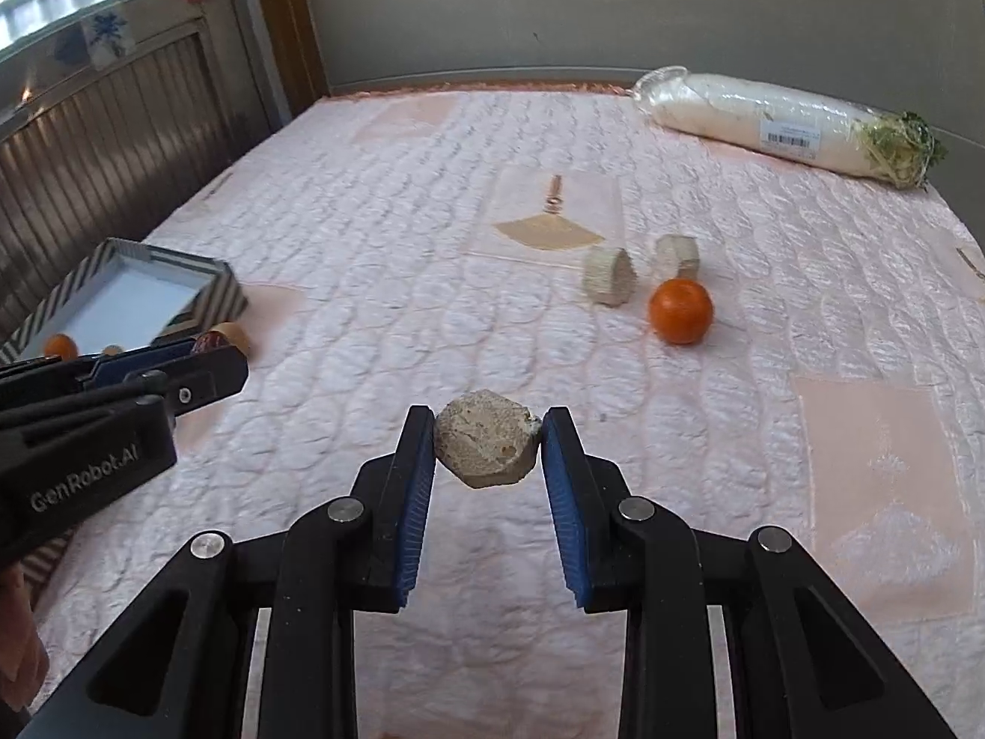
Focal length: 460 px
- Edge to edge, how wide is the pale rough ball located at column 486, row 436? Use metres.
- ~0.03 m
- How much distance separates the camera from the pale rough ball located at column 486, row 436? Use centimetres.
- ~11 cm
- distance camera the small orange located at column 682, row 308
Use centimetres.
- ~21 cm
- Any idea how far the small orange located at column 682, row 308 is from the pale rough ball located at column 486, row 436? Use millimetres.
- ~143 mm
